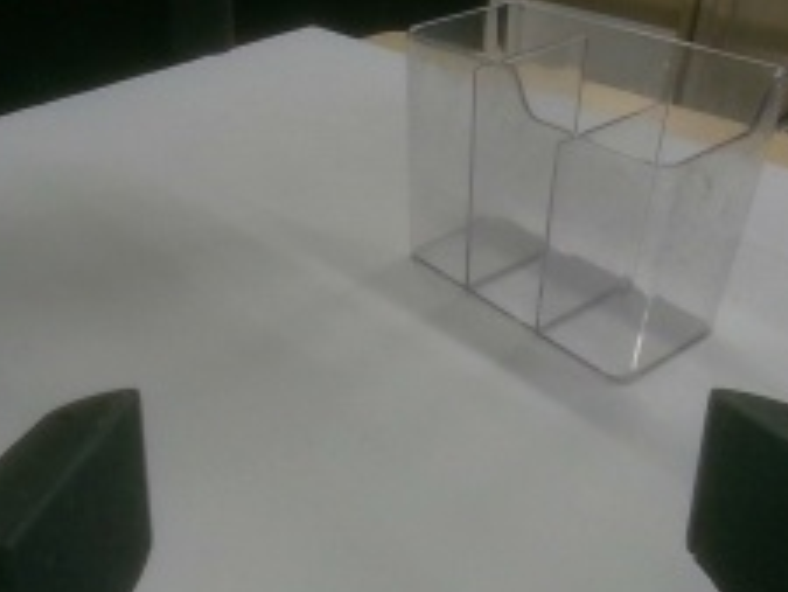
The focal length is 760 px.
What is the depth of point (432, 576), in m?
0.225
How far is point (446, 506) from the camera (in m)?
0.244
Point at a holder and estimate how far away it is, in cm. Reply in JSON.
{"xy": [590, 180], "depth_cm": 25.0}
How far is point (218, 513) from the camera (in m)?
0.246
